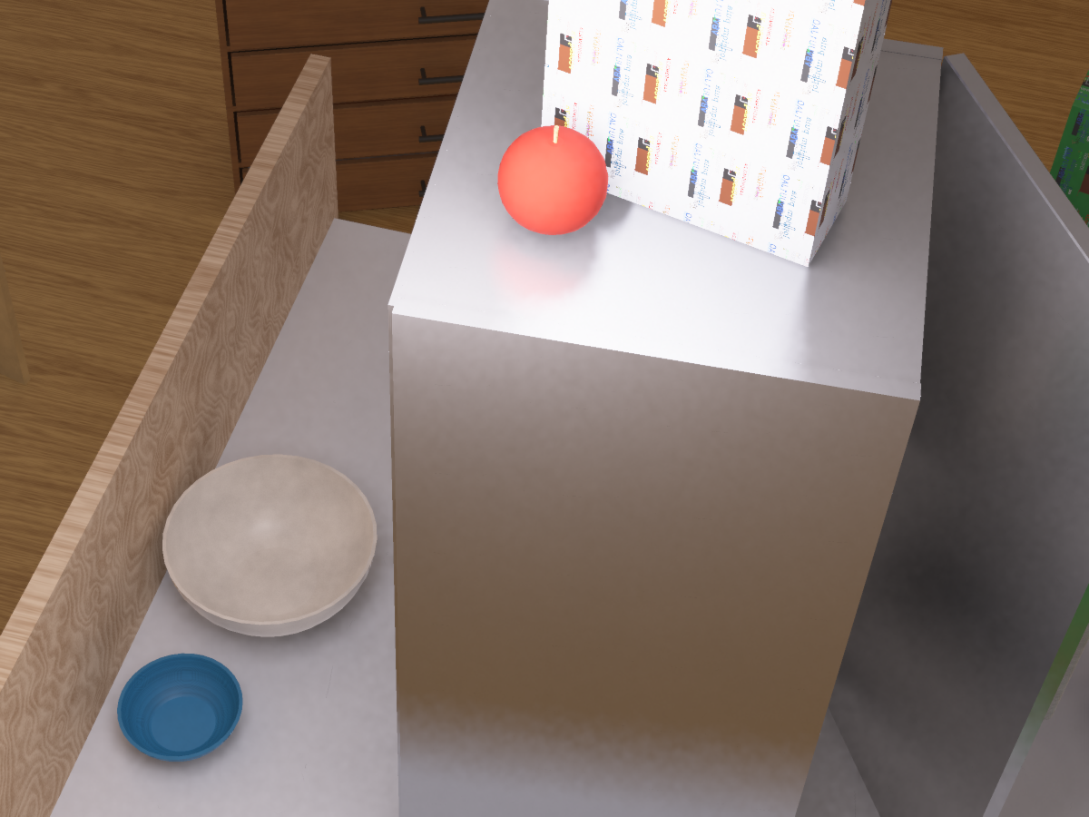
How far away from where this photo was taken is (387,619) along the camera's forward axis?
1.63 m

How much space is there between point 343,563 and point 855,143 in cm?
76.7

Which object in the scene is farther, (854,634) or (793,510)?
(854,634)

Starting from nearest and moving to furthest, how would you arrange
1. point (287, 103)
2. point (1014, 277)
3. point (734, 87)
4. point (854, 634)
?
point (734, 87), point (1014, 277), point (854, 634), point (287, 103)

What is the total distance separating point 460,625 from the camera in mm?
1199

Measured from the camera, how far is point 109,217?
10.659 ft

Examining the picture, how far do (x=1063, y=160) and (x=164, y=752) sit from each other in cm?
86.4

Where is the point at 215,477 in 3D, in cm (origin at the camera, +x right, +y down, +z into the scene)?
(-28.8, 6.1, 164.4)

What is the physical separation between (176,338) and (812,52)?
0.78 m

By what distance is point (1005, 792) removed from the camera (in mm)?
1311

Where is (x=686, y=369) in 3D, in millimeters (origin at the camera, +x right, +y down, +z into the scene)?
(75, -20, 984)

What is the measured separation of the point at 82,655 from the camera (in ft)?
4.87

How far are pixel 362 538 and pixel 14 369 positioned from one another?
1.50 m

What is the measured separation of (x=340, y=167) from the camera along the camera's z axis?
3.19m

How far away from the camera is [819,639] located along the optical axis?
44.89 inches

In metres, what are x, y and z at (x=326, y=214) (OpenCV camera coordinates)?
(-0.224, -0.199, 1.922)

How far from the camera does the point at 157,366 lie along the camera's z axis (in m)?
1.54

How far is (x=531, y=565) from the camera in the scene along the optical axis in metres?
1.14

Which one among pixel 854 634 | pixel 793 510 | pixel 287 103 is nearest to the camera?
pixel 793 510

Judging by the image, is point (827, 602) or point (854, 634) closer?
point (827, 602)

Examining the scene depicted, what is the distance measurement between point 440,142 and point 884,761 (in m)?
1.90

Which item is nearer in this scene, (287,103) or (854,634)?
(854,634)

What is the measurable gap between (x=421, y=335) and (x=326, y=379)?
0.82m
